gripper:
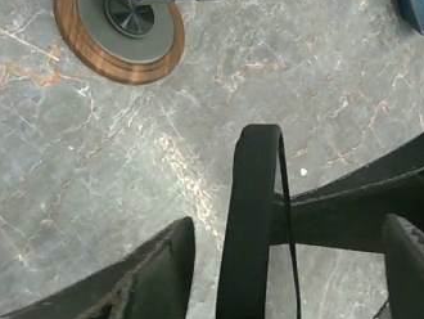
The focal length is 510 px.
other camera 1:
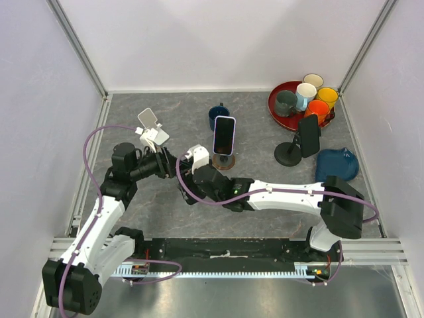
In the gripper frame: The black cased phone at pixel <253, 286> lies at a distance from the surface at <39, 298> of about 0.204 m.
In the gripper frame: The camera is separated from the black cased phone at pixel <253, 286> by 0.126 m.
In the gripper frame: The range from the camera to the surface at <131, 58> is 0.354 m.
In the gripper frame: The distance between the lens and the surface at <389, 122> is 0.530 m.
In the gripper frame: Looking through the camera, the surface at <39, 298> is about 0.295 m away.
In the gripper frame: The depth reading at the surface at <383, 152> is 0.511 m.
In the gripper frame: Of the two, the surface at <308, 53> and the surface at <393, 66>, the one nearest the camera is the surface at <308, 53>.
